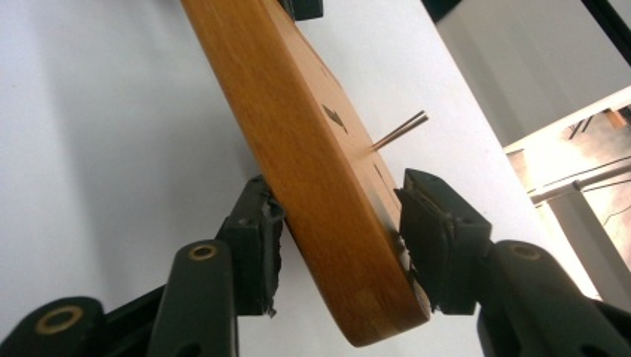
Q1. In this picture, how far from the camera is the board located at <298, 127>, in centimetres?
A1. Depth: 7.9 centimetres.

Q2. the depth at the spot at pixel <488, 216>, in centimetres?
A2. 33.7 centimetres or so.

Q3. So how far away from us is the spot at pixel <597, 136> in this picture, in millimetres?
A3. Somewhere near 3616 millimetres.

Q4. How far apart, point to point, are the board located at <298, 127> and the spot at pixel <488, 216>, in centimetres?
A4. 32.2 centimetres or so.

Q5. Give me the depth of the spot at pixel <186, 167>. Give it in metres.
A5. The spot at pixel <186, 167> sits about 0.171 metres away.

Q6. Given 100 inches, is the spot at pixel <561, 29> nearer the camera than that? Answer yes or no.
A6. Yes.

